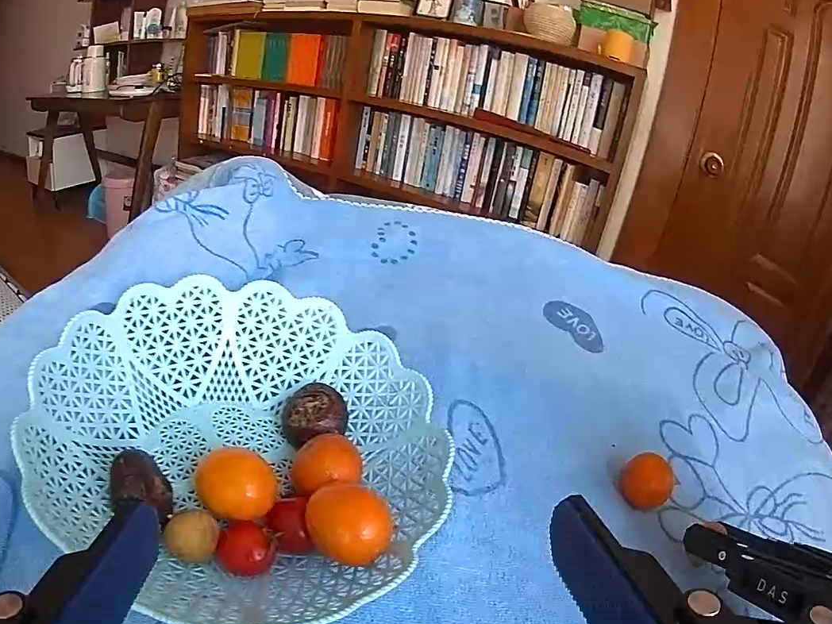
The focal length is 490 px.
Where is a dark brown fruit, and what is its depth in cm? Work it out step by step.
Position in the image: (313, 409)
Edges: (282, 421), (344, 403)
Size in the image = sqrt((344 - 282)^2 + (421 - 403)^2) = 65 px
Actual size ≈ 3.7 cm
Depth = focal length * actual size / size in the image = 490 * 3.7 / 65 = 27.9 cm
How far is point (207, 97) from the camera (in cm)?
170.1
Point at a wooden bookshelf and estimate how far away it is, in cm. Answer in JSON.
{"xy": [336, 176], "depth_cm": 149.5}
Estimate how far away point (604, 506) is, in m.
0.28
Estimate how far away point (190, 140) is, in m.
1.78
